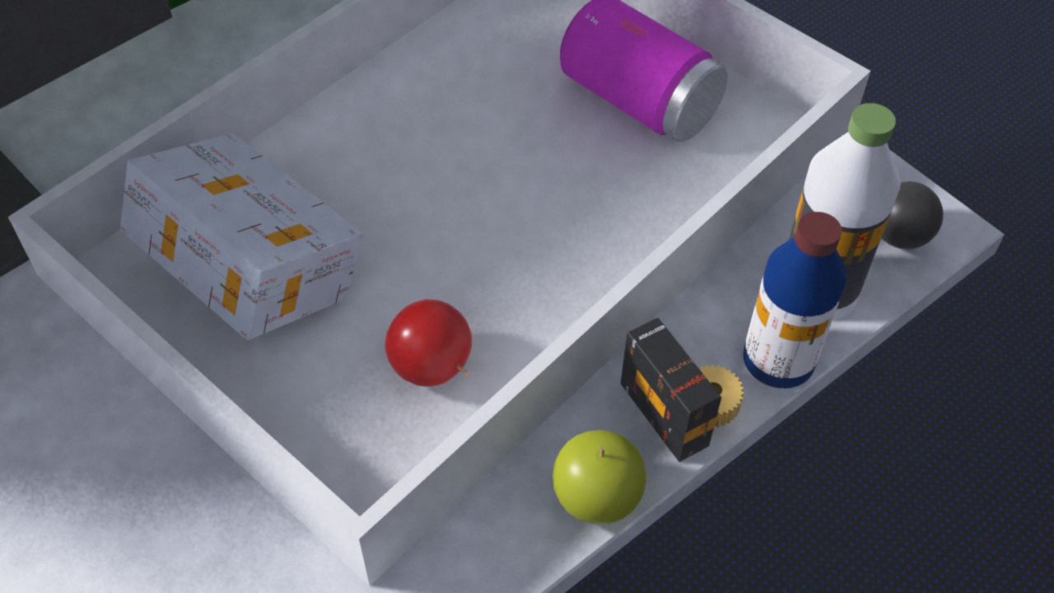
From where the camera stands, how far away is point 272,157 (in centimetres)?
109.5

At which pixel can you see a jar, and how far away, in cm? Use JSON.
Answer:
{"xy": [643, 68], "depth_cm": 106.3}

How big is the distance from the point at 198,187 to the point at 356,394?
0.662 feet

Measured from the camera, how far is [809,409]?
2.03 meters

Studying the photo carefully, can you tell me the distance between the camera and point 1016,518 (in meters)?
1.91

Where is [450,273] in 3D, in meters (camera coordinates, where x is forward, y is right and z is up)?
(1.020, -0.064, 0.019)

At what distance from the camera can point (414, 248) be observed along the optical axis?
3.395 feet

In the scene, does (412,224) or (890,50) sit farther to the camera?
(890,50)

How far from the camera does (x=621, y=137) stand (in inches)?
43.84

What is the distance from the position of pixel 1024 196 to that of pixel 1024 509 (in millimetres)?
668

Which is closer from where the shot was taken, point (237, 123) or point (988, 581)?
point (237, 123)

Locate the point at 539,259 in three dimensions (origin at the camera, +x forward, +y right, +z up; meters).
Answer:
(1.029, 0.011, 0.031)

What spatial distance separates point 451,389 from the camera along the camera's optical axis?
0.95 meters

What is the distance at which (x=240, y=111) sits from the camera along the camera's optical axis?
1076 millimetres

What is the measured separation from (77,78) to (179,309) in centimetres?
30.4

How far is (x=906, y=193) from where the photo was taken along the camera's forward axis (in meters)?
1.01

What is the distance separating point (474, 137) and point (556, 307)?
0.20m

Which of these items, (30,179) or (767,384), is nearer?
(767,384)
